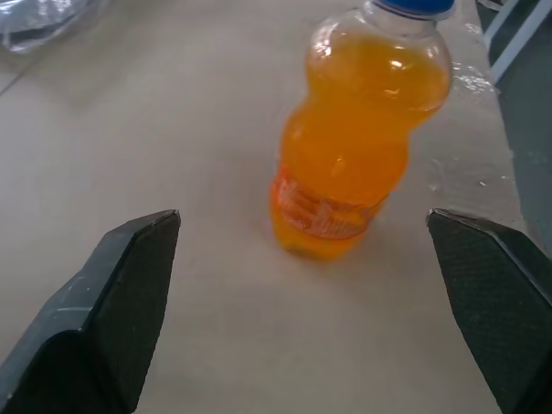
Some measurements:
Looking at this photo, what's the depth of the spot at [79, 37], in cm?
Approximately 29.6 centimeters
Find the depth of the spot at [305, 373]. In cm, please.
Approximately 16.2 centimeters
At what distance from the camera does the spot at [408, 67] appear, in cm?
Approximately 10.9 centimeters
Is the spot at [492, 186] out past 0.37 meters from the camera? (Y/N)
N
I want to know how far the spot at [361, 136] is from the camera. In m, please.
Approximately 0.128 meters
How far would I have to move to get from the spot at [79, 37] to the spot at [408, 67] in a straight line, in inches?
Approximately 11.6 inches
